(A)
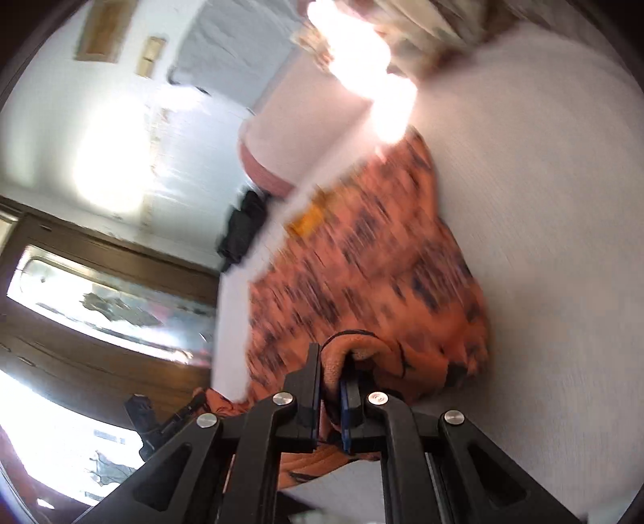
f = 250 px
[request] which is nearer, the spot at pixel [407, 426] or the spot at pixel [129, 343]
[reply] The spot at pixel [407, 426].
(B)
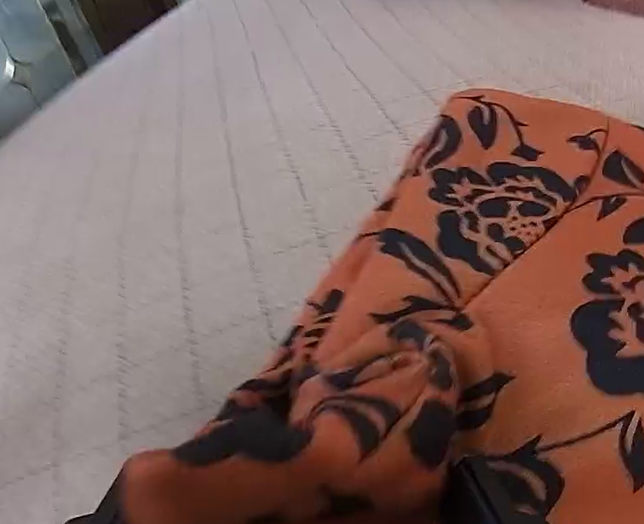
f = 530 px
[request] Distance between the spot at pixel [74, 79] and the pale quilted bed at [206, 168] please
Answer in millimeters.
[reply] 800 millimeters.
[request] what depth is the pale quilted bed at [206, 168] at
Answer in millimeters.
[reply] 321 millimeters.
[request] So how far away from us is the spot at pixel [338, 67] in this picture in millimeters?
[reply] 386 millimeters.
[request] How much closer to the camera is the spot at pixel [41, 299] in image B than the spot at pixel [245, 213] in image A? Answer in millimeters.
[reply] 484 millimeters.
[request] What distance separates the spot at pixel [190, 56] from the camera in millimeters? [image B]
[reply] 486 millimeters.
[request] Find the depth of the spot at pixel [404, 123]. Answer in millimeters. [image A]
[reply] 319 millimeters.
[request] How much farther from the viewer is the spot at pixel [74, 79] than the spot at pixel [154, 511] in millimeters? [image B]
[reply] 844 millimeters.
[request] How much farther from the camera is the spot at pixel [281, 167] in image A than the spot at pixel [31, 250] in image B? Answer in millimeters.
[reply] 330 millimeters.
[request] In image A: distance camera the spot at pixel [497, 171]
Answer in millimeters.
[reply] 176 millimeters.
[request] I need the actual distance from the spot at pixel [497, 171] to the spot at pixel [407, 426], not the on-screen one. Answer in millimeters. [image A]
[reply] 232 millimeters.
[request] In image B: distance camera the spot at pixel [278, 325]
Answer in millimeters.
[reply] 214 millimeters.
